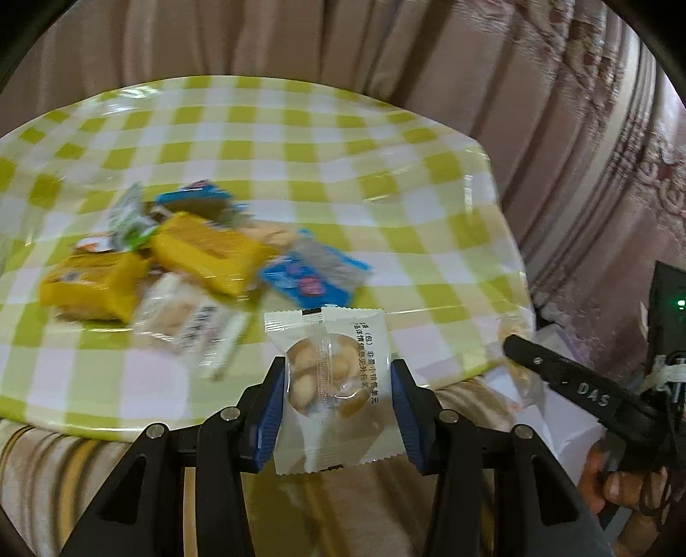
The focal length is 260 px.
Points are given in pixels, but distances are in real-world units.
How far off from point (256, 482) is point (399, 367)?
3.99 inches

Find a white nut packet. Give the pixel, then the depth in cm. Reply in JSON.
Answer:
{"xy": [330, 388], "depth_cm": 11.1}

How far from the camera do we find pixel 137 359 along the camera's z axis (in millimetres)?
151

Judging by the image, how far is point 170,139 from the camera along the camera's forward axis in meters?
0.339

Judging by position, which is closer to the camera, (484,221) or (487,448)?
(487,448)

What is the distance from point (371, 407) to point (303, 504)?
6.8 centimetres

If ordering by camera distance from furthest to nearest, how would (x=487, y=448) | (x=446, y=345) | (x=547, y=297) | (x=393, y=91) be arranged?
1. (x=547, y=297)
2. (x=393, y=91)
3. (x=446, y=345)
4. (x=487, y=448)

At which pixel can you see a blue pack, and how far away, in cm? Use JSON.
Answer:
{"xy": [313, 279], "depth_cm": 21.9}

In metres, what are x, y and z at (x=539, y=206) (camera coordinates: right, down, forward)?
(0.752, -0.333, 0.741)

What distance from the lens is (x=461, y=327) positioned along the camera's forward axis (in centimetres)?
26.2

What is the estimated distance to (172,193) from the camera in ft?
0.666

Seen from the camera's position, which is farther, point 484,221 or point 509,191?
point 509,191

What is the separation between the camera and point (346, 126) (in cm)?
46.3

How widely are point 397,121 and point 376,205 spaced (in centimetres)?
25.5

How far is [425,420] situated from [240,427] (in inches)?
2.26

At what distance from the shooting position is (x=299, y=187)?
1.219ft

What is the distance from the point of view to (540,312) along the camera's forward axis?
1.355m

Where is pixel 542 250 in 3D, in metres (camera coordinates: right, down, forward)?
(1.110, -0.243, 1.116)

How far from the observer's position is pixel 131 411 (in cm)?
12.5

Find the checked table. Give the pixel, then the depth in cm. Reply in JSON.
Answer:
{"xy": [299, 171], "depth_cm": 39.4}
